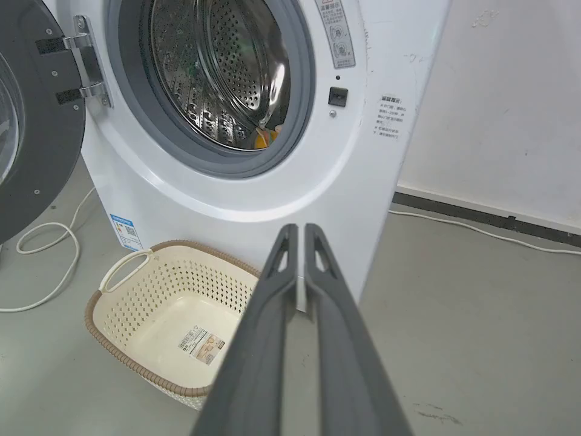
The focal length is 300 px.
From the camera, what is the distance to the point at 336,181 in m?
0.416

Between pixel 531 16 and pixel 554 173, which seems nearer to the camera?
pixel 531 16

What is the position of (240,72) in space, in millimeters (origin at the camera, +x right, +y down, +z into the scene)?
(-133, -385, 784)

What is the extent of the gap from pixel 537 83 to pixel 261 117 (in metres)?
0.694

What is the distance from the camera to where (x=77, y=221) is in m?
0.890

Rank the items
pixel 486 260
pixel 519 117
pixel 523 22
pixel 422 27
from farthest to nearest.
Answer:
pixel 486 260, pixel 519 117, pixel 523 22, pixel 422 27

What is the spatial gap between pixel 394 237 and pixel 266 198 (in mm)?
519

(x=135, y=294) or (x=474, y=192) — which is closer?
(x=135, y=294)

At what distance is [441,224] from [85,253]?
104.1cm

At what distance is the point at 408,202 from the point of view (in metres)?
0.975

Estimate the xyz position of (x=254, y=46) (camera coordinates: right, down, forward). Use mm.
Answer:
(-90, -425, 731)

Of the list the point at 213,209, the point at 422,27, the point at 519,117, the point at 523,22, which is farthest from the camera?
the point at 519,117

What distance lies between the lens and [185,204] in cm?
57.2

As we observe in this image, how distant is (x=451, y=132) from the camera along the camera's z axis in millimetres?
814

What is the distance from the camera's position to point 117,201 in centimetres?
65.2

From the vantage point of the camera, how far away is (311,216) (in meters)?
0.467

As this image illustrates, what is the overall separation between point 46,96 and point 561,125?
1079mm

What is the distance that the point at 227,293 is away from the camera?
0.639 m

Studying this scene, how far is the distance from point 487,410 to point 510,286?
0.350m

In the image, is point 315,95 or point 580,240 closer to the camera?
point 315,95

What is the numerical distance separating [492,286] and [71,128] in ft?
3.193

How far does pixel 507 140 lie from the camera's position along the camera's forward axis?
76.9cm

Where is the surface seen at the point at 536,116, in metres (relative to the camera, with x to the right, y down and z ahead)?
(0.618, -0.255, 0.715)
